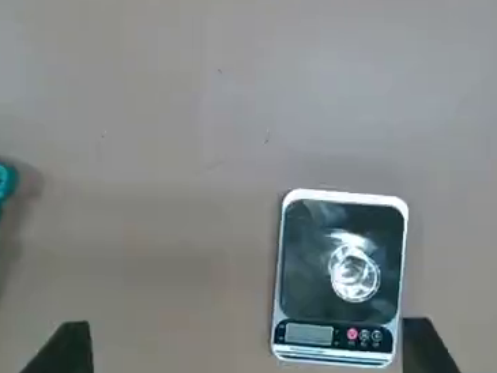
How long is the scale @ (x=341, y=237) physically? Reply in plain English.
Answer:
I'd put the scale @ (x=341, y=237) at 20 cm.
How wide must the gripper open to fit around the scale @ (x=341, y=237)? Reply in plain English.
Answer:
That'd be about 14 cm.
Where along the depth axis is the scale @ (x=341, y=237), counting from the camera? Reply in plain English.
Answer:
Maybe 61 cm.
